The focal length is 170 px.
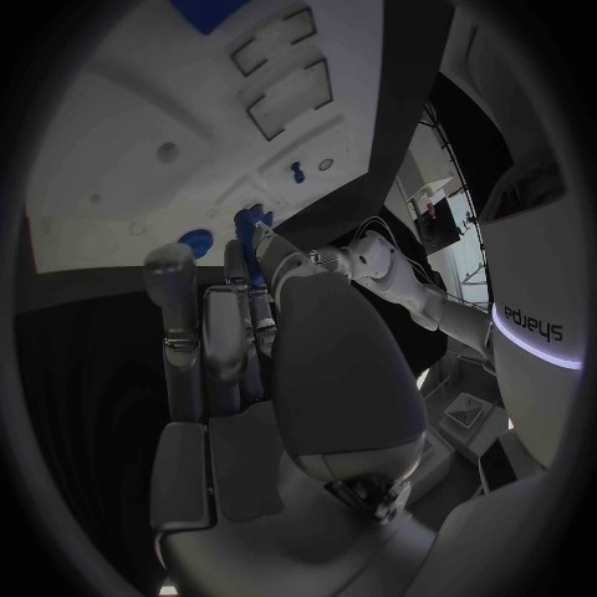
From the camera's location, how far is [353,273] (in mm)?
413

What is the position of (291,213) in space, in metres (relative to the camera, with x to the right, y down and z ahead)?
(-0.004, -0.137, 0.323)

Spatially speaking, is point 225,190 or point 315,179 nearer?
point 225,190

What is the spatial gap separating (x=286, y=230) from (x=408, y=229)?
1.445 metres

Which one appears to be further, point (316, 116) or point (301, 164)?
point (301, 164)

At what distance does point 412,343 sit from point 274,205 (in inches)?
59.02

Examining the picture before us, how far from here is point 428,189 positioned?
3.812 feet

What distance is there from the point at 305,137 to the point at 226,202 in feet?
0.397

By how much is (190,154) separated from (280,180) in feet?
0.421

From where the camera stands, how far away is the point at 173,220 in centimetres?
17.6

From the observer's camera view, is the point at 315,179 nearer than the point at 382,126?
No

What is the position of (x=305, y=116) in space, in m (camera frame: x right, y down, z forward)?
(0.011, -0.138, 0.124)

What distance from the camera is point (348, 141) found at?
0.588 ft

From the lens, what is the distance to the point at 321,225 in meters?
0.477

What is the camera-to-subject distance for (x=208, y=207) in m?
0.194

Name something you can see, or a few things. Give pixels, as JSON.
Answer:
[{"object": "board", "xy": [112, 163]}]

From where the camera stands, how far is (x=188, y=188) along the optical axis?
0.481 feet

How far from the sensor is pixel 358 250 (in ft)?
1.265
